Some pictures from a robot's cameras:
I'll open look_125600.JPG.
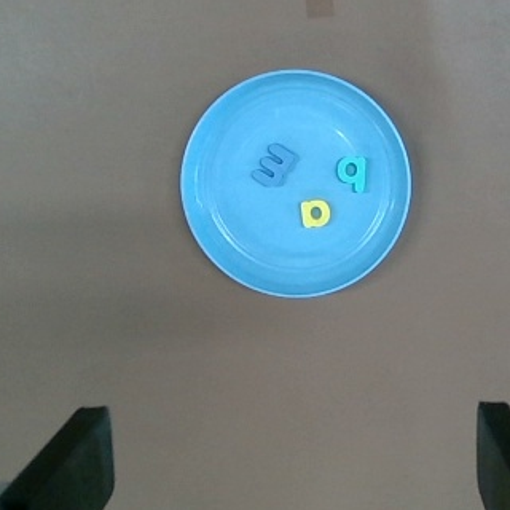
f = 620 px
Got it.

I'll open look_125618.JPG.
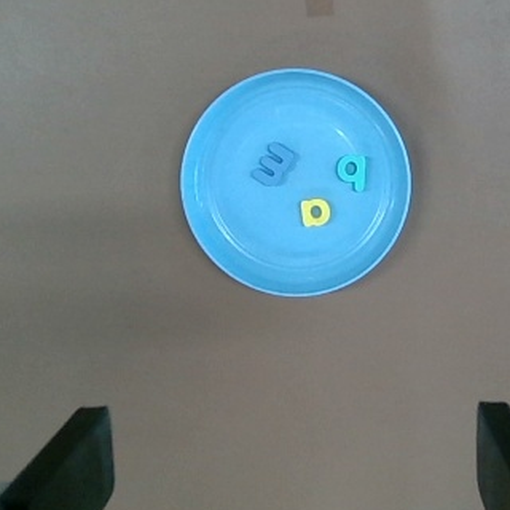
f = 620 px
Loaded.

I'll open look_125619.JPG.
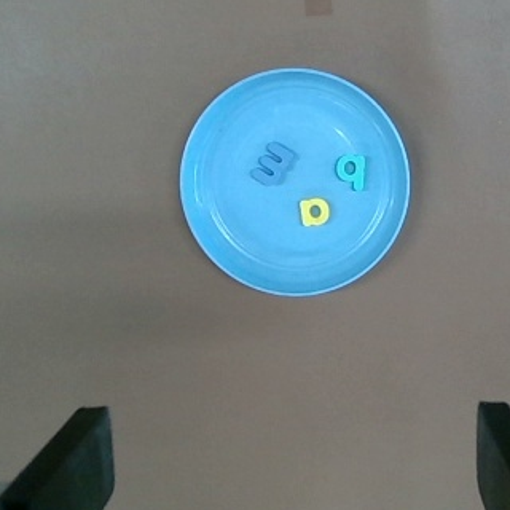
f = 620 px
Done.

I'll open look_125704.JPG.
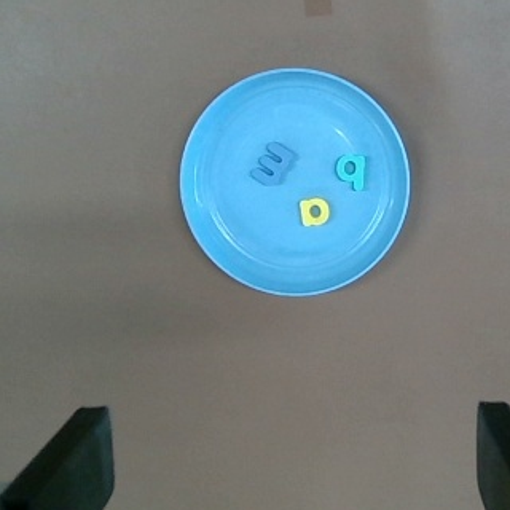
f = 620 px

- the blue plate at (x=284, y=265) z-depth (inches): 21.9
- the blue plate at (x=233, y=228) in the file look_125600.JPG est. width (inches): 7.9
